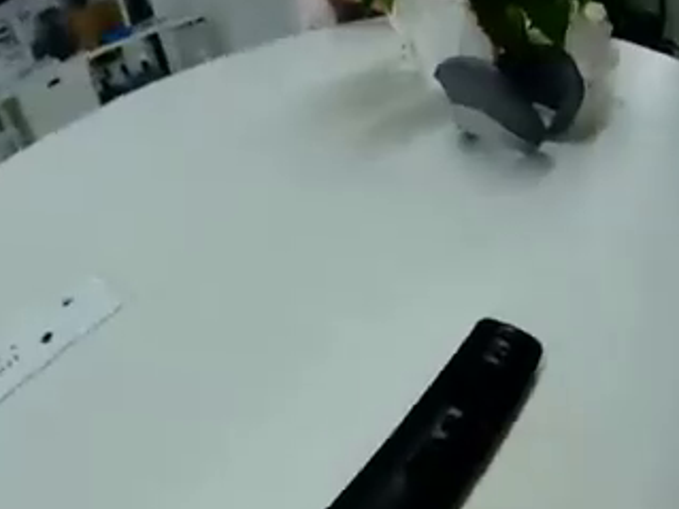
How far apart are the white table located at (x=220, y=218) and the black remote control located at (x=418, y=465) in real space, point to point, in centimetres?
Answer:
24.5 cm.
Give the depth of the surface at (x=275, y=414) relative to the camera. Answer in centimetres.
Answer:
19.8 cm.
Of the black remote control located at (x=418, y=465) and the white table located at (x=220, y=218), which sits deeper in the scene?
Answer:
The white table.
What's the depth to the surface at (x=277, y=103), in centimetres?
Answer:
55.5 cm.
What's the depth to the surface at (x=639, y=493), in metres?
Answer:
0.146 m.
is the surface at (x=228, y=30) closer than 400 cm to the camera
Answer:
Yes.
